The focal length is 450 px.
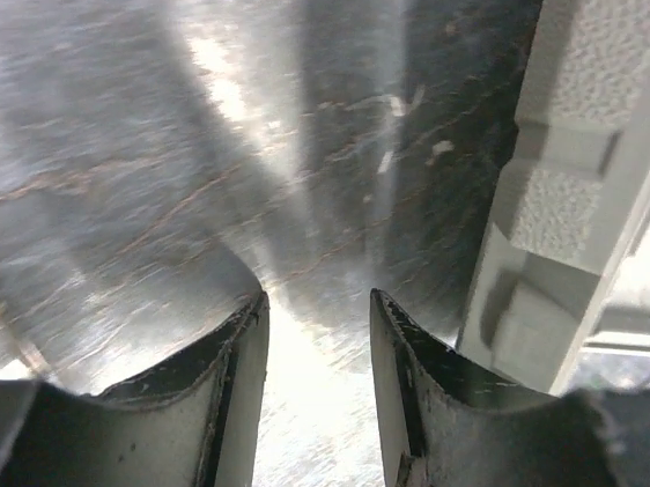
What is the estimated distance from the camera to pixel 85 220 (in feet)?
0.362

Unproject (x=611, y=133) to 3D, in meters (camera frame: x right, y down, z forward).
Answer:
(0.063, -0.024, 0.099)

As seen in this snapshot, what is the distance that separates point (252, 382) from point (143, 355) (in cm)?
4.6

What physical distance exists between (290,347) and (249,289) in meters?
0.035

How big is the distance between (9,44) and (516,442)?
0.108m

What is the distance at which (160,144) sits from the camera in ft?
0.361

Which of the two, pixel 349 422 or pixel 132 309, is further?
pixel 349 422

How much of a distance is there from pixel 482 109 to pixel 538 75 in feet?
0.168

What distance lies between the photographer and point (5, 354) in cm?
11.5

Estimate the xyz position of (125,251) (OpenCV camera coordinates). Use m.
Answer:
(-0.053, 0.002, 0.119)

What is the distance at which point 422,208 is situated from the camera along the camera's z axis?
6.54 inches

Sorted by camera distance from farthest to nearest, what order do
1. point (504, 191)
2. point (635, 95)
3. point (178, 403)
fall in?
point (504, 191) → point (635, 95) → point (178, 403)

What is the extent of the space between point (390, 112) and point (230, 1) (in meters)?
0.057

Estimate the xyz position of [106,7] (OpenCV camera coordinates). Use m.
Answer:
(-0.044, -0.048, 0.091)

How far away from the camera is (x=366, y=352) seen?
0.633ft

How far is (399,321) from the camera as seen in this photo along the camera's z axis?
4.51 inches

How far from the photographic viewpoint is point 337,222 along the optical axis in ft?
0.490

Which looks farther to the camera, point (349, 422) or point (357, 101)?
point (349, 422)

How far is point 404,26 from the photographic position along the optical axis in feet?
0.412

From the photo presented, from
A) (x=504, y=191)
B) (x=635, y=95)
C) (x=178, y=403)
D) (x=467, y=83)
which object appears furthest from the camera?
(x=467, y=83)

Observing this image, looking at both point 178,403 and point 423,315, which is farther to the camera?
point 423,315

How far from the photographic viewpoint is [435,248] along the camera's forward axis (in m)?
0.181

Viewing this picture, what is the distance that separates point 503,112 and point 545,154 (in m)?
0.057
